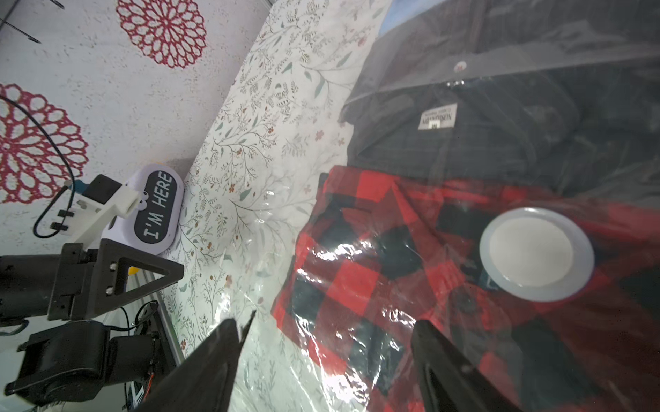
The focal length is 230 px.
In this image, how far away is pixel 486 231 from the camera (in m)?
0.16

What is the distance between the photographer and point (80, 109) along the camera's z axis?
1.540ft

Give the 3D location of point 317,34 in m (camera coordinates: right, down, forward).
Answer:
(-0.025, -0.302, 0.434)

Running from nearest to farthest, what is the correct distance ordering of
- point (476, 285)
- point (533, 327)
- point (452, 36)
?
point (533, 327) → point (476, 285) → point (452, 36)

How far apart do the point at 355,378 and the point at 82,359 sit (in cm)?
38.8

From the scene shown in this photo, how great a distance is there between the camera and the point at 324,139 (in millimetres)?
335

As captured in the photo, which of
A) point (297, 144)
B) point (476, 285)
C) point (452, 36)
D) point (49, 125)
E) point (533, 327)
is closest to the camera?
point (533, 327)

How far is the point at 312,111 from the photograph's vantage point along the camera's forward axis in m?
0.37

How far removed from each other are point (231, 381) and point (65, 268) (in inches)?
9.69

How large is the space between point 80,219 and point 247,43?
23.46 inches

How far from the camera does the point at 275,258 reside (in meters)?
0.32

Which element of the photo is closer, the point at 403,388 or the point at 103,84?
the point at 403,388

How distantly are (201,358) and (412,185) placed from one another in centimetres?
18.2

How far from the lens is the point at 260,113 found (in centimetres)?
46.6

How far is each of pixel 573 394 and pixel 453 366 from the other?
0.366 feet

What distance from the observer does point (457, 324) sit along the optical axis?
16.0 centimetres

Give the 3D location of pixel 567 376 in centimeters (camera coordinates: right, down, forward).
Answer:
(12.4, 8.3, 12.6)

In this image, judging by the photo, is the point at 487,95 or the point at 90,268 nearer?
the point at 487,95

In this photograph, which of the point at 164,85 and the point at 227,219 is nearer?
the point at 227,219

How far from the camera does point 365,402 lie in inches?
7.25

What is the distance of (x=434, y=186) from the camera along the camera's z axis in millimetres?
193

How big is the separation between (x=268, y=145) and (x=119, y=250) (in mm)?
251

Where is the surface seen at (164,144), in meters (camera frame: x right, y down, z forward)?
(-0.422, -0.148, 0.586)
